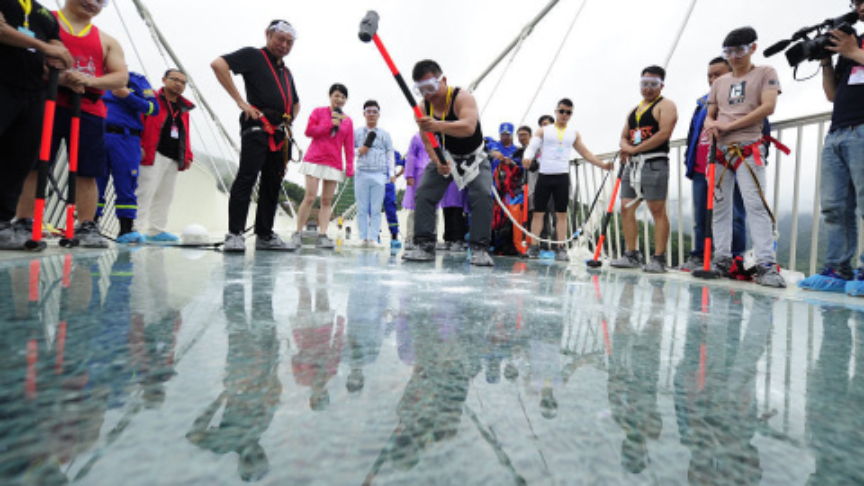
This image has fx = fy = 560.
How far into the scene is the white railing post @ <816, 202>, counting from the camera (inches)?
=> 154.7 in
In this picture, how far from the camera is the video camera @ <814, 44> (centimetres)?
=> 324.4 cm
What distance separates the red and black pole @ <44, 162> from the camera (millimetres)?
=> 2809 mm
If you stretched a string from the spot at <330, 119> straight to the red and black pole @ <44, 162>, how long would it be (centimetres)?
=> 274.5 cm
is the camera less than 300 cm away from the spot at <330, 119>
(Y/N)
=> N
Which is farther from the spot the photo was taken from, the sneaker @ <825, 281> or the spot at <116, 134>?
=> the spot at <116, 134>
